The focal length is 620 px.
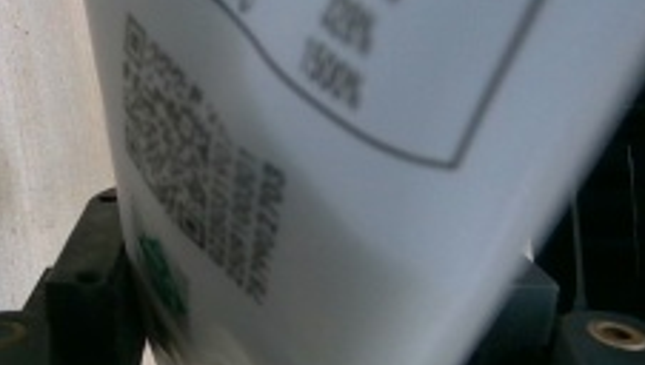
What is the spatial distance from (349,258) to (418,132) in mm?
14

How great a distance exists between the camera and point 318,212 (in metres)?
0.056

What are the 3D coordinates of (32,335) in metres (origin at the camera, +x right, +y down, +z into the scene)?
(-0.033, 0.018, 0.066)

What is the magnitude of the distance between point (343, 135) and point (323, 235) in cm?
1.0

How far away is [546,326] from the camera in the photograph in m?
0.081

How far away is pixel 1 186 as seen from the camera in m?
0.154

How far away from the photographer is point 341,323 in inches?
2.42

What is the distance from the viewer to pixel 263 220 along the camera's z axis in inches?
2.36

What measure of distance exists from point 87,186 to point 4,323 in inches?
4.56

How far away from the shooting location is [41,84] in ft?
0.545

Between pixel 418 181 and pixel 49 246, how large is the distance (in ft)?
0.473

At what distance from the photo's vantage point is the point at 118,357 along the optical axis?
0.246ft

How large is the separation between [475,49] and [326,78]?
0.011 meters

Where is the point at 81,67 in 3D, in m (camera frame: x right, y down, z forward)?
(-0.072, -0.035, 0.178)

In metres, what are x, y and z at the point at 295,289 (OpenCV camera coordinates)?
(-0.003, 0.011, 0.062)

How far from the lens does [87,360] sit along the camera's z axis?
0.242 ft

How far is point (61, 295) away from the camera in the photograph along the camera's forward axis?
7.2cm
